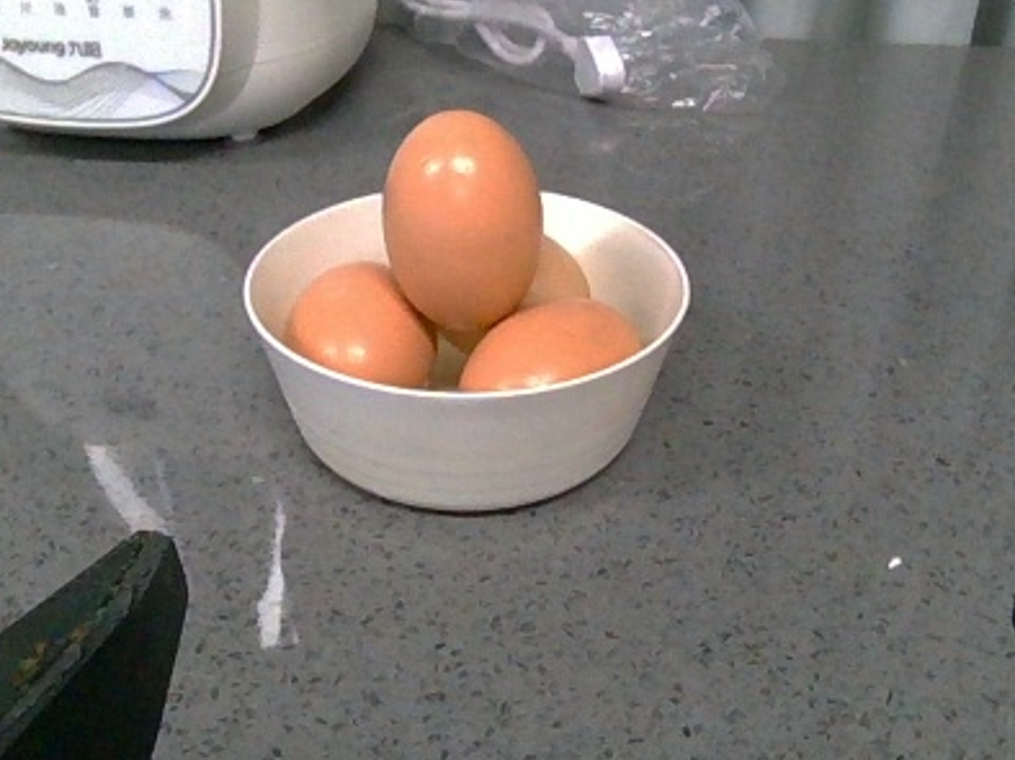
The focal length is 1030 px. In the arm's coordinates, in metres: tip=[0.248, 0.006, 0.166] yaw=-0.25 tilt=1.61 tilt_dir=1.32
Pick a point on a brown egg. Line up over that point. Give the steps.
Brown egg: pixel (464, 220)
Where the gripper would land: below the image
Gap right in the image ~ -0.017 m
Gap up in the image ~ 0.161 m
Image right, in the arm's axes = (cos(yaw), sin(yaw)) = (cos(-0.25), sin(-0.25)) = (0.969, -0.247)
Image up, in the arm's axes = (-sin(yaw), cos(yaw)) = (0.247, 0.969)
Move = gap right * image right + gap up * image up = -0.017 * (0.969, -0.247) + 0.161 * (0.247, 0.969) = (0.023, 0.160) m
New position = tip + move = (0.248, 0.006) + (0.023, 0.160) = (0.271, 0.166) m
Length of the move = sqrt(0.023**2 + 0.160**2) = 0.162 m
Lined up before the move (within 0.02 m)? 0.162 >= 0.02, so no
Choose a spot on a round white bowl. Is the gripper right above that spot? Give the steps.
Round white bowl: pixel (475, 439)
Where the gripper would land: below the image
Gap right in the image ~ -0.015 m
Gap up in the image ~ 0.124 m
Image right, in the arm's axes = (cos(yaw), sin(yaw)) = (cos(-0.25), sin(-0.25)) = (0.969, -0.247)
Image up, in the arm's axes = (-sin(yaw), cos(yaw)) = (0.247, 0.969)
Move = gap right * image right + gap up * image up = -0.015 * (0.969, -0.247) + 0.124 * (0.247, 0.969) = (0.016, 0.124) m
New position = tip + move = (0.248, 0.006) + (0.016, 0.124) = (0.264, 0.130) m
Length of the move = sqrt(0.016**2 + 0.124**2) = 0.125 m
Lined up (within 0.02 m)? 0.125 >= 0.02, so no
